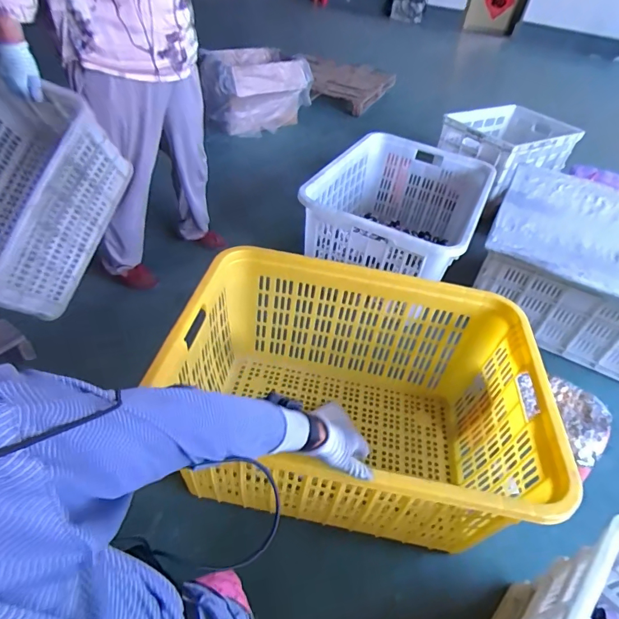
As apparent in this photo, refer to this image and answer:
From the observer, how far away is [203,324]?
1.00 m

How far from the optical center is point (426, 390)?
1335 mm

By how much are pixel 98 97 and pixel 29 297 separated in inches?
21.58

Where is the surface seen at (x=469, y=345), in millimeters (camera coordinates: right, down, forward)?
(471, 105, 1195)

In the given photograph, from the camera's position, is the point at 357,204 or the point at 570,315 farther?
the point at 357,204

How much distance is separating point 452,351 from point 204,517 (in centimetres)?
82.9

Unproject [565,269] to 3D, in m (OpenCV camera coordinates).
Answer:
(0.770, -0.119, 1.222)

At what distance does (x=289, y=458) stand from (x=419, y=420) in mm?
679

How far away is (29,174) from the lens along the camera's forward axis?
47.77 inches

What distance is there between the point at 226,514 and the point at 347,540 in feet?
1.00

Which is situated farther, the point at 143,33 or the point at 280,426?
the point at 143,33

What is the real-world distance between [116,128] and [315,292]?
28.42 inches

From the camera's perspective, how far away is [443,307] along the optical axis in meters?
1.15

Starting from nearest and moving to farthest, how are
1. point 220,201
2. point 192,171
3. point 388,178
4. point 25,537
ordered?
point 25,537 → point 192,171 → point 388,178 → point 220,201

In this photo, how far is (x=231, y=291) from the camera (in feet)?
3.85

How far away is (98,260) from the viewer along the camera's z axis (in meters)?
1.50

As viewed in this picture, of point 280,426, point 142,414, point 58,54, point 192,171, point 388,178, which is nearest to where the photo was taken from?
point 142,414

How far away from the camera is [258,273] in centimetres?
113.9

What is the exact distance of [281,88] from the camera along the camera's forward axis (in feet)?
8.36

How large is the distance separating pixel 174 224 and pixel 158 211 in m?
0.11

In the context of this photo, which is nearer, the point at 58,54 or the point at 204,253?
the point at 58,54

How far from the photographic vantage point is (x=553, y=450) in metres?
0.79

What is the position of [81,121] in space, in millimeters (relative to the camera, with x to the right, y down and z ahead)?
(-538, -444, 959)
